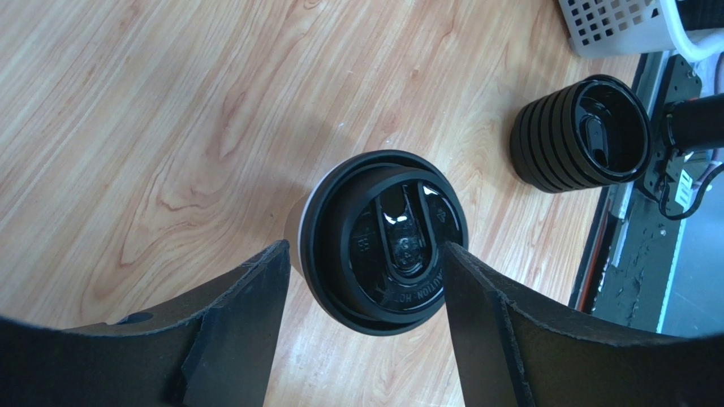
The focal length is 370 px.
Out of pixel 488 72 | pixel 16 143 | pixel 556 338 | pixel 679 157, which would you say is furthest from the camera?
pixel 679 157

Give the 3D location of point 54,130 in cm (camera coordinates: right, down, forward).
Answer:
(-17.1, -4.2, 19.8)

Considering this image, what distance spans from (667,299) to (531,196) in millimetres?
261

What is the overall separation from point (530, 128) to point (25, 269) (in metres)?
0.356

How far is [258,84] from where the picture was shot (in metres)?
0.248

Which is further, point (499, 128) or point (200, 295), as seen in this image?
point (499, 128)

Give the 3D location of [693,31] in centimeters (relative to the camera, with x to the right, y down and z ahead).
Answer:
(29.5, -15.9, 33.0)

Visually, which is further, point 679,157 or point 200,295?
point 679,157

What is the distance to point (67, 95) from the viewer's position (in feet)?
0.661

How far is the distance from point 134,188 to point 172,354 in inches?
7.44

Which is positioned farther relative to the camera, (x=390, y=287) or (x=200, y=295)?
(x=390, y=287)

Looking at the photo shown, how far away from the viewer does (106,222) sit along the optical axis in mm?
207

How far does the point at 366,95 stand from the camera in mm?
283

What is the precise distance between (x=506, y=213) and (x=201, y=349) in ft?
1.046

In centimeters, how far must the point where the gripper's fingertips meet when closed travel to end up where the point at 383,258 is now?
1.5

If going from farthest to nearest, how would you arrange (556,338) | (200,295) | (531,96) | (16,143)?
(531,96), (16,143), (200,295), (556,338)

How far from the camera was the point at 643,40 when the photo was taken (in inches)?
12.64

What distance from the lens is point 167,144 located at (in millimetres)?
223

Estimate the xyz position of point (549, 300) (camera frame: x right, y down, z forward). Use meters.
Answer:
(0.045, 0.023, 0.089)

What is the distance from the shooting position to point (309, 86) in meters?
0.263

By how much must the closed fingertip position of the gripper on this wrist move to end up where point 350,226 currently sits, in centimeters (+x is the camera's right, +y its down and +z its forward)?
(-0.6, -1.1, 0.6)

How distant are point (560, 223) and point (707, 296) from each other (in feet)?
0.995

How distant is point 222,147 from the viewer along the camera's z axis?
0.236 m

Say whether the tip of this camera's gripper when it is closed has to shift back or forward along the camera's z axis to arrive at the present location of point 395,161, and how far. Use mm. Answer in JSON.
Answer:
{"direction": "forward", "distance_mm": 31}

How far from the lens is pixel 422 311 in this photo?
0.174 meters

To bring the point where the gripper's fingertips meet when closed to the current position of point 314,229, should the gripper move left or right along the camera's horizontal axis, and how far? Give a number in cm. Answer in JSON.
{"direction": "left", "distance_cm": 2.2}

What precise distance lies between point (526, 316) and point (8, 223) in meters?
0.247
